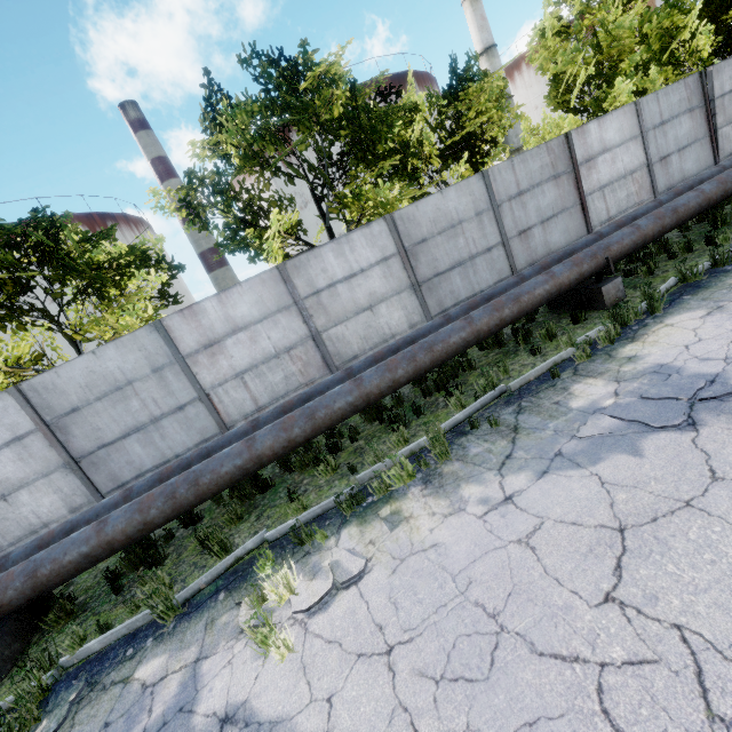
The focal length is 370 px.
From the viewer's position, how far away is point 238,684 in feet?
11.6

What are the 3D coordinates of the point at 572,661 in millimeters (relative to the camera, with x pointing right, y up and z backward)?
(1451, -2078, -2572)

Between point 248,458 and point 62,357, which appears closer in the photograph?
point 248,458

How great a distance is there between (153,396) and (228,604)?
5049 millimetres

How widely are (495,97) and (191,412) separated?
13398 mm

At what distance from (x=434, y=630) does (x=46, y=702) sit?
16.2ft

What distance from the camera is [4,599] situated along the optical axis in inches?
198

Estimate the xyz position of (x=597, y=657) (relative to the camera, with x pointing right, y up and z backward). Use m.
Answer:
(1.60, -2.02, -2.54)

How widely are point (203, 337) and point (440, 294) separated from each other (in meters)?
5.96

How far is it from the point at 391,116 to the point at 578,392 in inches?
337

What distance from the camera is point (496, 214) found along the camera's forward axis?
32.0 ft

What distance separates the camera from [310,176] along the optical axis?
70625 millimetres

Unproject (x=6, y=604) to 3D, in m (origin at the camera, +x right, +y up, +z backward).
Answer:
(-4.97, -3.29, -5.05)

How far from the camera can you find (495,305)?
22.7ft

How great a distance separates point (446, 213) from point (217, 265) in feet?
198

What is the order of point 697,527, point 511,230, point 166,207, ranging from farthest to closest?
1. point 511,230
2. point 166,207
3. point 697,527

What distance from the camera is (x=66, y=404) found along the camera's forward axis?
24.7 feet

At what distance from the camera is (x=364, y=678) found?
3076 mm

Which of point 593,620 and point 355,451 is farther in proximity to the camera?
point 355,451

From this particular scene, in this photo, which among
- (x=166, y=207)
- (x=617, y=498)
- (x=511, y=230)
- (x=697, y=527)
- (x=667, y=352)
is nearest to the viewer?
(x=697, y=527)

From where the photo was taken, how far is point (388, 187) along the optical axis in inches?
433

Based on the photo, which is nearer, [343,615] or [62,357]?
[343,615]

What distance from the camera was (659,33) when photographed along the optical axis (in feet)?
46.3
